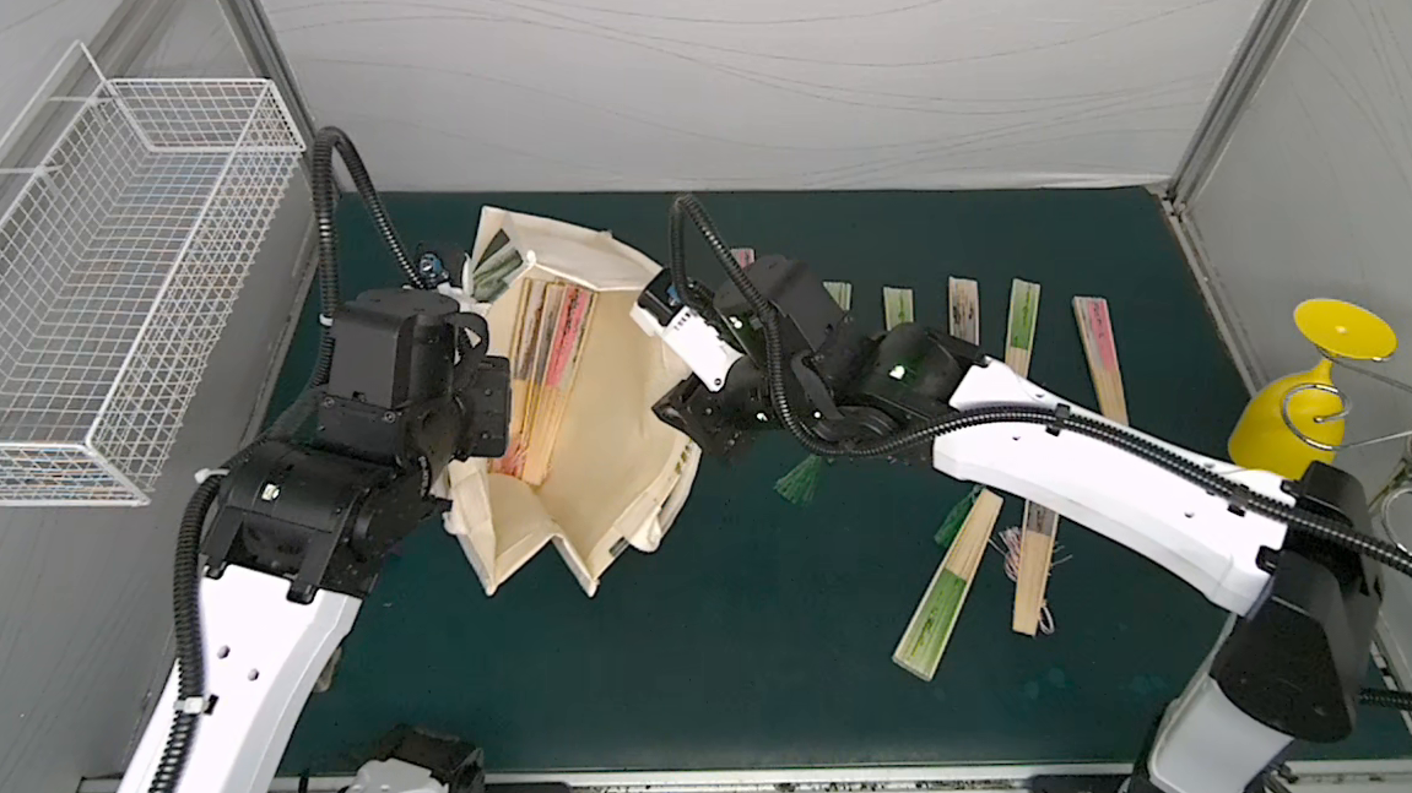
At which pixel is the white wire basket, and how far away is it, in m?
(167, 199), 0.792 m
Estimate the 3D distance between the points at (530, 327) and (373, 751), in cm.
39.9
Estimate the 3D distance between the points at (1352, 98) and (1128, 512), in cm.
73.9
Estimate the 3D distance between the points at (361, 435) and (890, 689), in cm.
57.9
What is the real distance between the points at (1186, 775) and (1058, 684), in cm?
22.3
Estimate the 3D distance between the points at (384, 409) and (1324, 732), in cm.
52.1
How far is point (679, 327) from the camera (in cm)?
67.2
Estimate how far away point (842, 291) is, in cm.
112.5
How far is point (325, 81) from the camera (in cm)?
112.4
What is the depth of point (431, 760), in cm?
65.3
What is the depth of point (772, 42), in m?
1.07
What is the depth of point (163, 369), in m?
0.62
